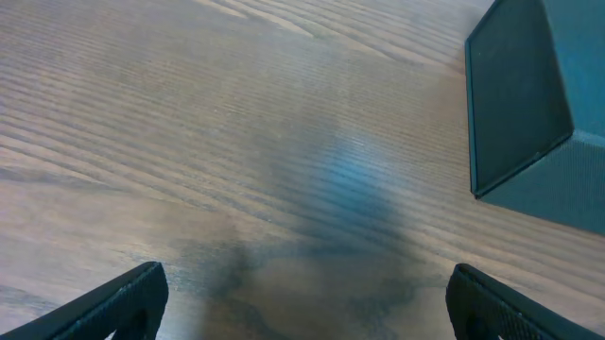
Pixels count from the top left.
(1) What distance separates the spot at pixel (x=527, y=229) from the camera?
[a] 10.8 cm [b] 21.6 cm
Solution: [b] 21.6 cm
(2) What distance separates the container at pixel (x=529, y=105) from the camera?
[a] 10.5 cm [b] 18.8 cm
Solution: [b] 18.8 cm
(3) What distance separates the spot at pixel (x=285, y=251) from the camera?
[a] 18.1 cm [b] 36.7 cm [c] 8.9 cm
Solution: [a] 18.1 cm
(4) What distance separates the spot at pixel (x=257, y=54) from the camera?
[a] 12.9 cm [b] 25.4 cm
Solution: [b] 25.4 cm
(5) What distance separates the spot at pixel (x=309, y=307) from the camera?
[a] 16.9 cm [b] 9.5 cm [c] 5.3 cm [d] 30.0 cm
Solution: [a] 16.9 cm
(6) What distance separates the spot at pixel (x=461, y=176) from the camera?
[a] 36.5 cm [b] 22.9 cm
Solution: [b] 22.9 cm
